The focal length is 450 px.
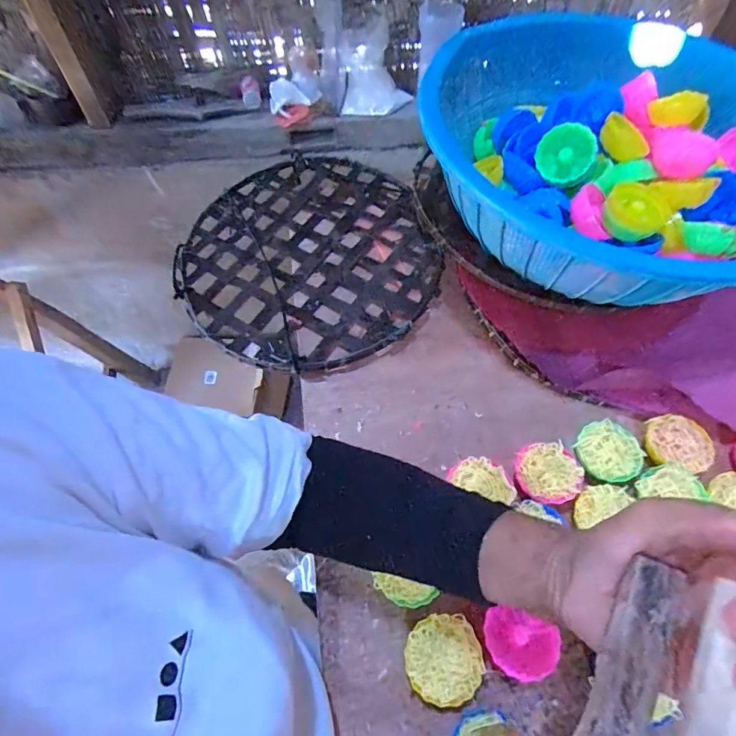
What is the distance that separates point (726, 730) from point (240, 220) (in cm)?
65.1

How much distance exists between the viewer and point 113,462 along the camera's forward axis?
218 millimetres

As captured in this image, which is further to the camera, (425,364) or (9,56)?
(9,56)

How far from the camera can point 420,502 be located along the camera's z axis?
323 millimetres

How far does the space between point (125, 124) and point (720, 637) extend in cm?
102.1

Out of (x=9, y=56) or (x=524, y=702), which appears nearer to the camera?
(x=524, y=702)

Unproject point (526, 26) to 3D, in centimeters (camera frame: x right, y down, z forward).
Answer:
(18.7, -40.3, 53.1)

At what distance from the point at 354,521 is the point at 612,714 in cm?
17.9

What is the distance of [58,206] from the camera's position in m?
0.917

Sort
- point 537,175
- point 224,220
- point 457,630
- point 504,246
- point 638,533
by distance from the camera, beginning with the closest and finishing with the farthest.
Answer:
point 638,533
point 457,630
point 504,246
point 537,175
point 224,220

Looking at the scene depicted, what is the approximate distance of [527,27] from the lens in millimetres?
534

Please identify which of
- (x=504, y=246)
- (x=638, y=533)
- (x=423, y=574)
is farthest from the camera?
(x=504, y=246)

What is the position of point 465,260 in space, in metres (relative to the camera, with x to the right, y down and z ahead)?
(0.121, -0.133, 0.556)

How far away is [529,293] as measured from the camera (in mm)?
536

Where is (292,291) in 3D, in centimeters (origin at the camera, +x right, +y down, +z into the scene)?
(-9.5, -9.6, 56.9)

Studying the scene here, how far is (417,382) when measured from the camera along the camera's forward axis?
1.670ft

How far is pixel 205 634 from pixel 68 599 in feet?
0.260

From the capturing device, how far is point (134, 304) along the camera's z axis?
1121 millimetres

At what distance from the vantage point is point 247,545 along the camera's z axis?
295 mm

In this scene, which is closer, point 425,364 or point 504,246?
point 504,246

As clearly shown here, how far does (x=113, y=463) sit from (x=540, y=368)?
17.12 inches

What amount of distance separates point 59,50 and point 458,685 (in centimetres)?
102.2

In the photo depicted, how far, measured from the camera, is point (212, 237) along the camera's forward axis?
0.611m
